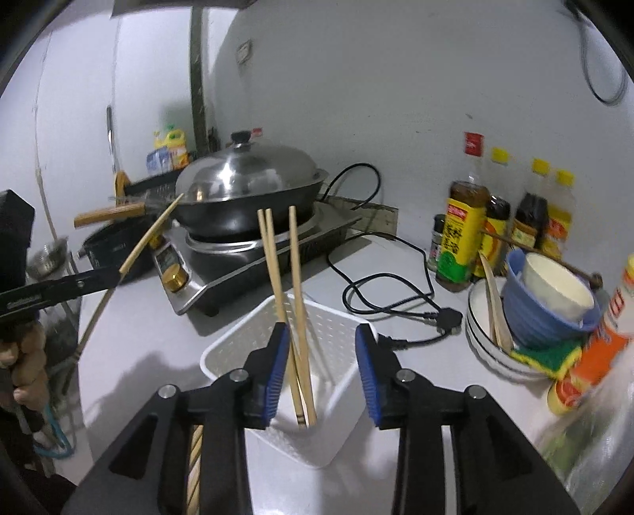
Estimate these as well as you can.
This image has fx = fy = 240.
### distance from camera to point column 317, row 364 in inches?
9.5

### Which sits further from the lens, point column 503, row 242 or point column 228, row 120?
point column 228, row 120

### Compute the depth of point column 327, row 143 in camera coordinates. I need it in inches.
23.1

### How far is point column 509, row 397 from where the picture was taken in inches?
7.5

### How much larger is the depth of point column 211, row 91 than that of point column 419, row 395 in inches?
31.2

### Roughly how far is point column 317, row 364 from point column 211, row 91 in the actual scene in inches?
49.0

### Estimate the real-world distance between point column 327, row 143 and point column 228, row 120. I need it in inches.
22.5

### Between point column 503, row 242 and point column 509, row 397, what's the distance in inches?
10.1

